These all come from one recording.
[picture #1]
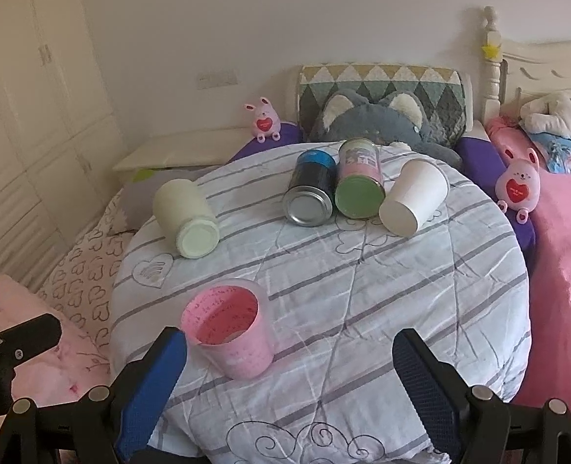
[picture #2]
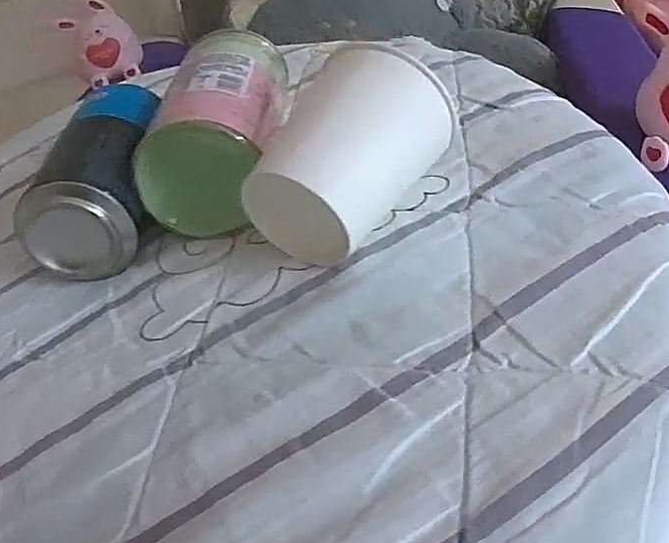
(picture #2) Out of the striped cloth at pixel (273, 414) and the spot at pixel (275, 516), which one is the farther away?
The striped cloth at pixel (273, 414), I'd say.
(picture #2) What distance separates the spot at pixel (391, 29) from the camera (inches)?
About 34 in from the camera.
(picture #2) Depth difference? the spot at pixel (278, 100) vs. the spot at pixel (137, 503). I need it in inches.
The gap is 6 in.
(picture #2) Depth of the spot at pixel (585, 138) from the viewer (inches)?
Somewhere near 12 in.
